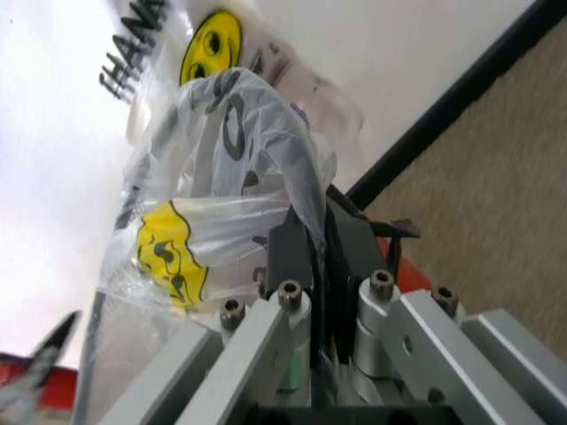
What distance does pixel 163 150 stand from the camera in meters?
0.182

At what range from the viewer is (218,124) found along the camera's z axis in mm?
156

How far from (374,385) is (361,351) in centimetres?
1.0

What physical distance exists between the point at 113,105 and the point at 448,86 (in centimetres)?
50.2

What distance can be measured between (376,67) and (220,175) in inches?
13.94

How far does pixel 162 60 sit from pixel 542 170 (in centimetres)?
50.5

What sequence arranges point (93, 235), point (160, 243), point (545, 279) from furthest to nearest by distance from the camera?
point (93, 235) > point (545, 279) > point (160, 243)

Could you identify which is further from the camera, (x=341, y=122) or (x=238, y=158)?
(x=341, y=122)

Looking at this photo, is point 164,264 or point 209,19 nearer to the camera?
point 164,264

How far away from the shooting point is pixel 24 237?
0.515m

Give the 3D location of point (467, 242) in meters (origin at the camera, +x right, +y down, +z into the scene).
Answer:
(0.276, 0.031, 0.419)

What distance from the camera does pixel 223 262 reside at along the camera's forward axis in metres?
0.159

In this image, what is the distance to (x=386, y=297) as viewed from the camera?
84 mm

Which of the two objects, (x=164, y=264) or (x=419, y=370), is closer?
(x=419, y=370)

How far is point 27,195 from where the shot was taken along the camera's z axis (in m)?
0.468

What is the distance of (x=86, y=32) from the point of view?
0.349m

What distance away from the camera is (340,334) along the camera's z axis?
0.316ft

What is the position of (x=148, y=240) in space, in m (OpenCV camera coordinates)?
(-0.080, 0.012, 0.174)

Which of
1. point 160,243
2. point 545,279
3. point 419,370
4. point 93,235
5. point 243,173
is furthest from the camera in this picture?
point 93,235

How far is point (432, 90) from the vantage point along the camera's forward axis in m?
0.458

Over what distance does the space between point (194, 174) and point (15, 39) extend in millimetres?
358

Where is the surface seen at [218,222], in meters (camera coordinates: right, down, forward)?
(-0.033, 0.004, 0.155)

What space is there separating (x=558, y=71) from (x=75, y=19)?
2.094 feet
